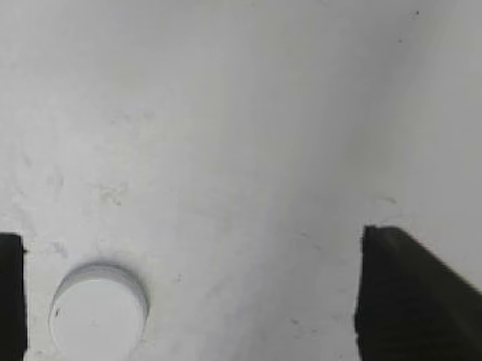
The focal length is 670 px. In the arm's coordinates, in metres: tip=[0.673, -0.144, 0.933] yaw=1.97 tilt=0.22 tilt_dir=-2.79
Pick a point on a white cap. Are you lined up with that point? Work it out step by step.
White cap: pixel (99, 304)
Going straight down, the gripper lands at: (184, 125)
Error right in the picture ≈ -0.034 m
Error up in the picture ≈ -0.071 m
Picture right, in the arm's axes = (cos(yaw), sin(yaw)) = (cos(1.97), sin(1.97)) = (-0.389, 0.921)
Picture up, in the arm's axes = (-sin(yaw), cos(yaw)) = (-0.921, -0.389)
Move = error right × picture right + error up × picture up = -0.034 × (-0.389, 0.921) + (-0.071) × (-0.921, -0.389) = (0.079, -0.004) m
Goal = tip + move = (0.673, -0.144) + (0.079, -0.004) = (0.752, -0.148) m
Distance to move = √(0.079² + (-0.004)²) = 0.079 m
Lined up (within 0.02 m)? 0.079 ≥ 0.02, so no
